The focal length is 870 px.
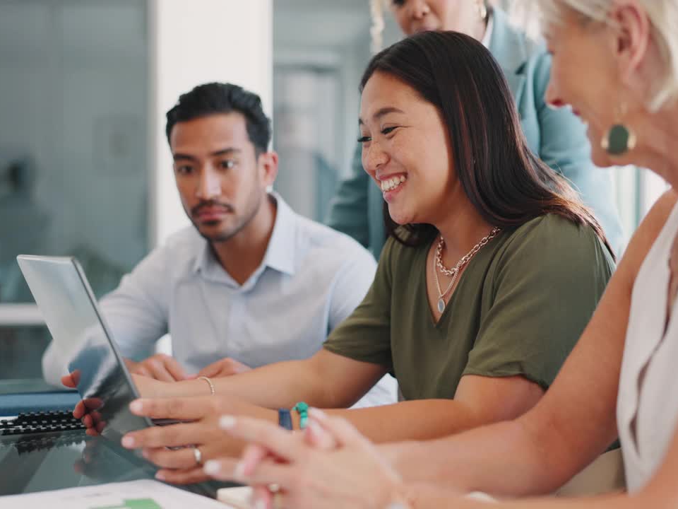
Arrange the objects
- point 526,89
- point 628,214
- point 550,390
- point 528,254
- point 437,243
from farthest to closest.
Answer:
point 628,214 > point 526,89 > point 437,243 > point 528,254 > point 550,390

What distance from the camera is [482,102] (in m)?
1.41

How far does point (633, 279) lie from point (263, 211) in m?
1.45

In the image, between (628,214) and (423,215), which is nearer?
(423,215)

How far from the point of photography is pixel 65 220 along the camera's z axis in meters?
4.01

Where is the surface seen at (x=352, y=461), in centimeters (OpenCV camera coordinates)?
(1, 19, 79)

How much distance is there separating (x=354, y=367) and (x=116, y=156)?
8.80 feet

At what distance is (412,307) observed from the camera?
1.54 m

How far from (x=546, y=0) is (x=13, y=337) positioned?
356 cm

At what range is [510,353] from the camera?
122 centimetres

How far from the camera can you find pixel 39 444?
133 cm

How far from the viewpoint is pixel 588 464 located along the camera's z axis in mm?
1070

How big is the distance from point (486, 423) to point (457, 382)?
0.20 m

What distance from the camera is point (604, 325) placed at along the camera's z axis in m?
1.07

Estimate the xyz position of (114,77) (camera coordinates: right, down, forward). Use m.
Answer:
(-1.04, -0.82, 4.03)

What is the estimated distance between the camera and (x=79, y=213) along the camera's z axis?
4.03 meters

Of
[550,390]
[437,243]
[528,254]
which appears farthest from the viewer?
[437,243]

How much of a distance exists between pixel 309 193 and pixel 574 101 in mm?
3254

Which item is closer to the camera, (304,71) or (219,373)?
(219,373)

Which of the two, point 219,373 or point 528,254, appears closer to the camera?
point 528,254

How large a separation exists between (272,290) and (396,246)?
714mm

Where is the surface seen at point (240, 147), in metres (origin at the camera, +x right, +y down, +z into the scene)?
(-0.26, -0.29, 2.34)

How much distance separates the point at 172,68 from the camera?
389 centimetres
